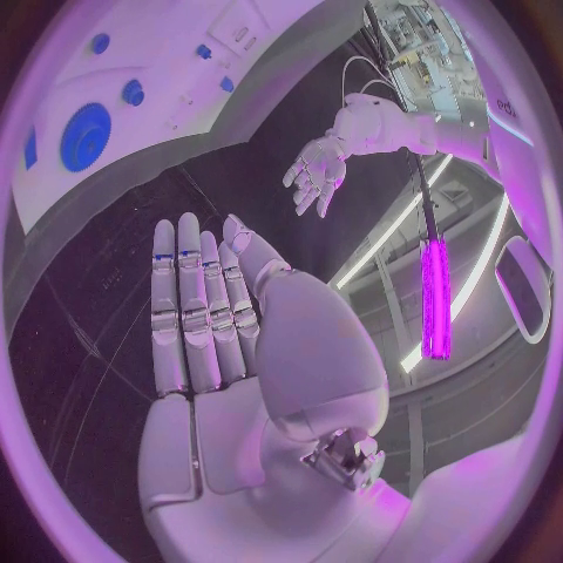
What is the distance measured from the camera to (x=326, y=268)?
1313mm

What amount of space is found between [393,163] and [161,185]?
173.3 centimetres

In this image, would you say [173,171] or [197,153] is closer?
[197,153]

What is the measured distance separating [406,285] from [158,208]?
3161mm

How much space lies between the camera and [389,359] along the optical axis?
2.082 metres

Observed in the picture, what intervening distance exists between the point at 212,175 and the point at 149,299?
605mm

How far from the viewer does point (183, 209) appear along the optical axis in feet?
2.292

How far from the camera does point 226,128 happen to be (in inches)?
14.81

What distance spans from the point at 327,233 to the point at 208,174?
92.1 centimetres

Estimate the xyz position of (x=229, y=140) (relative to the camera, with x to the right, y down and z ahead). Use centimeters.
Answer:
(-16.9, -40.5, 46.6)

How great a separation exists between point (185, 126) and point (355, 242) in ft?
4.411

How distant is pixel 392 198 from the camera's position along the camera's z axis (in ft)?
3.757

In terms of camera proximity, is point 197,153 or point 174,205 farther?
point 174,205

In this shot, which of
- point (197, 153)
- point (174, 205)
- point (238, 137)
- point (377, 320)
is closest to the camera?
point (197, 153)

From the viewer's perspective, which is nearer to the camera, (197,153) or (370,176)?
(197,153)

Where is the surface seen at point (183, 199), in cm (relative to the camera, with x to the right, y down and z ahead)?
(-48.3, -33.8, 69.6)

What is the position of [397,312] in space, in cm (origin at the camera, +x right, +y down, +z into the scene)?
(171.2, 35.7, 185.2)

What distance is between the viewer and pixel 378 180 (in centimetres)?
107.6

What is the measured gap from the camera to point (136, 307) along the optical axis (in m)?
0.502

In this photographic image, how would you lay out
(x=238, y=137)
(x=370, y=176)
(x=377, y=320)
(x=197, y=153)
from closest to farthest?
(x=197, y=153), (x=238, y=137), (x=370, y=176), (x=377, y=320)

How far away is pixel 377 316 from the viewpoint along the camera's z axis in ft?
8.001

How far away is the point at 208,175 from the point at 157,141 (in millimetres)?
651

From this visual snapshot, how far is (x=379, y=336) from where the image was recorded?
2.336 meters
